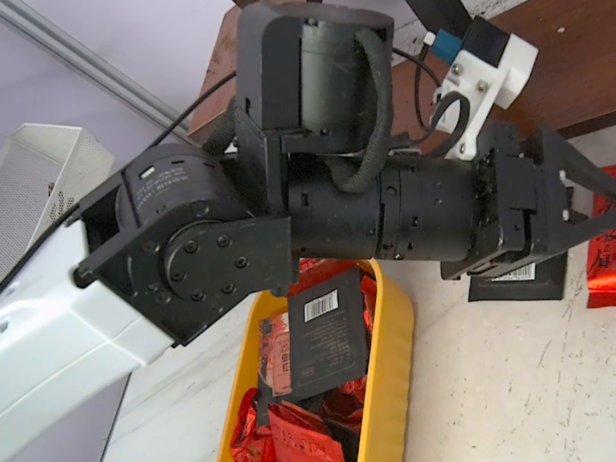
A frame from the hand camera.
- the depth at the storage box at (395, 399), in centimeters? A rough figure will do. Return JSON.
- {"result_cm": 36}
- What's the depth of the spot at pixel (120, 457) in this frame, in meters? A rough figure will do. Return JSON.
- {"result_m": 0.68}
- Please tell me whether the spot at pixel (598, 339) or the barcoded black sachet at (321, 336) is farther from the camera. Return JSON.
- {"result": "barcoded black sachet at (321, 336)"}
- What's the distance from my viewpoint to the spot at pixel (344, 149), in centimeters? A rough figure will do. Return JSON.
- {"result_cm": 24}
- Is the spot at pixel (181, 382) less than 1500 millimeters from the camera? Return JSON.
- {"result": true}
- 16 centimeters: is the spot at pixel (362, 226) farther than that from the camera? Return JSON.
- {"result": true}
